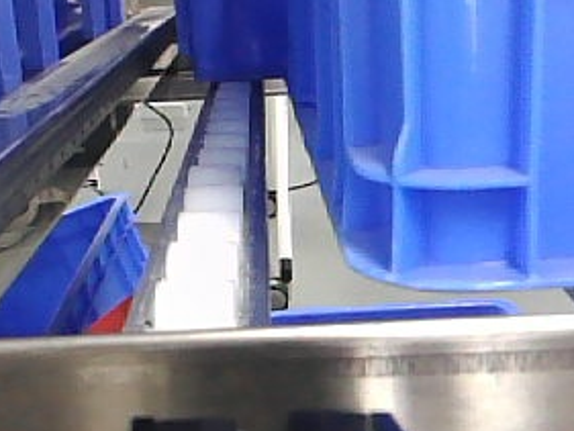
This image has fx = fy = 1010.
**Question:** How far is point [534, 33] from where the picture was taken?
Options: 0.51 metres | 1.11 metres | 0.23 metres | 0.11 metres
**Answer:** 0.23 metres

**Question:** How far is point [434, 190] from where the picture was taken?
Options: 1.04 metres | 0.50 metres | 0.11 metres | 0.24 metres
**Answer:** 0.24 metres

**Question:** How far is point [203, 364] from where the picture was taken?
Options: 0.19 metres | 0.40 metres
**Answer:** 0.19 metres

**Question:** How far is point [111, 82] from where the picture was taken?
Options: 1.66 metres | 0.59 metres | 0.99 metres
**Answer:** 0.59 metres

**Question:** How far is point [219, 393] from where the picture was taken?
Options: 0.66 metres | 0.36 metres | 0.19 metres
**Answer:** 0.19 metres

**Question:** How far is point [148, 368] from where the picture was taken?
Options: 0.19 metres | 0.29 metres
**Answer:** 0.19 metres

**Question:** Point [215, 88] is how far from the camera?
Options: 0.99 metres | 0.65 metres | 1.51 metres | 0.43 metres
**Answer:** 0.65 metres

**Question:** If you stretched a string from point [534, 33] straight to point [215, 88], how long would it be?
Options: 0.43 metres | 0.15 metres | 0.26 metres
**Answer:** 0.43 metres

